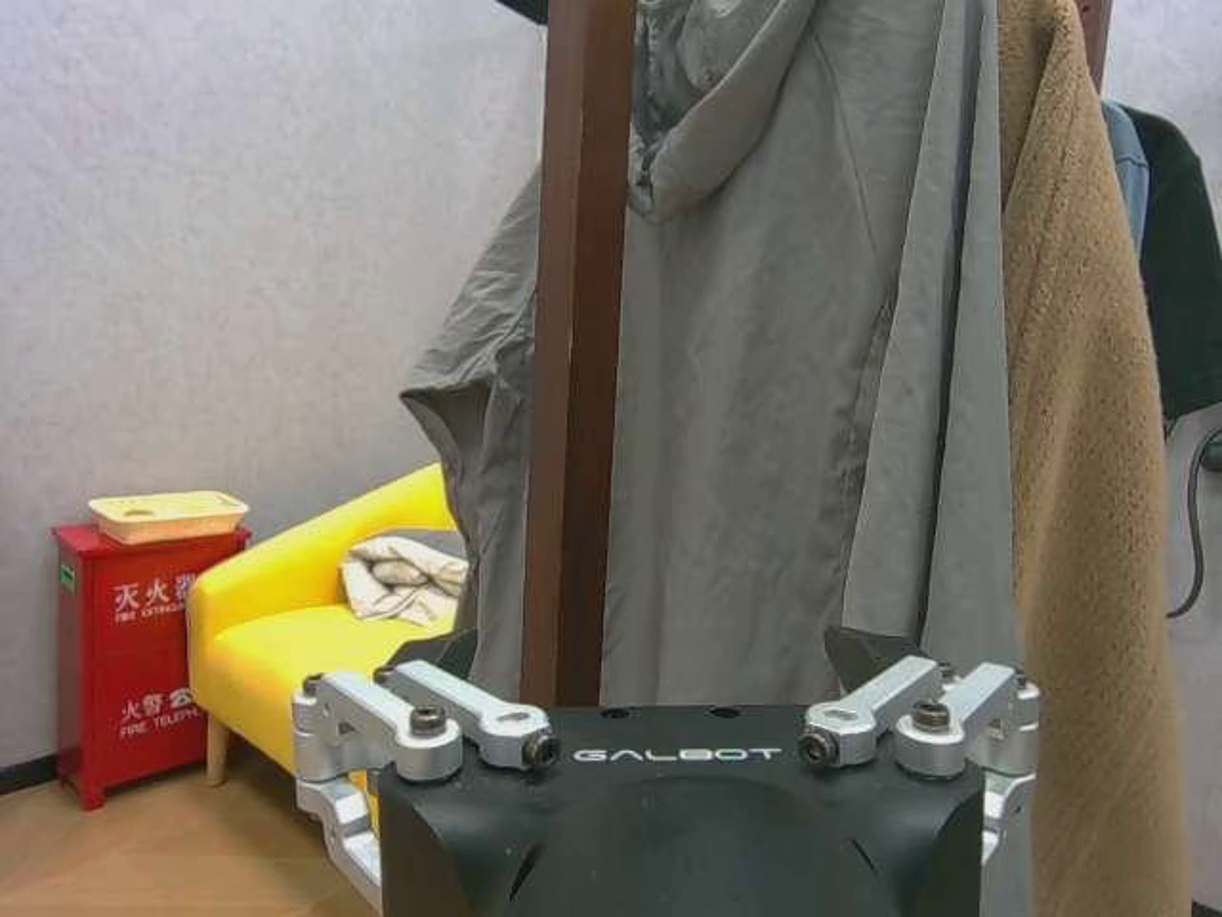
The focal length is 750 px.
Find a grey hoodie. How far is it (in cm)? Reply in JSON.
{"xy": [802, 384], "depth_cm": 43.4}
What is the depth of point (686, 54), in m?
0.434
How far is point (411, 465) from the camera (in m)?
2.374
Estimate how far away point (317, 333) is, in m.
2.106
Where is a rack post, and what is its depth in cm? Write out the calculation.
Position in the image: (581, 346)
Edges: (533, 351), (617, 355)
Size in pixels = √((617 − 533)² + (355 − 351)²) = 84 px
Actual size ≈ 5.1 cm
Depth = focal length × actual size ÷ size in pixels = 750 × 5.1 ÷ 84 = 45.5 cm
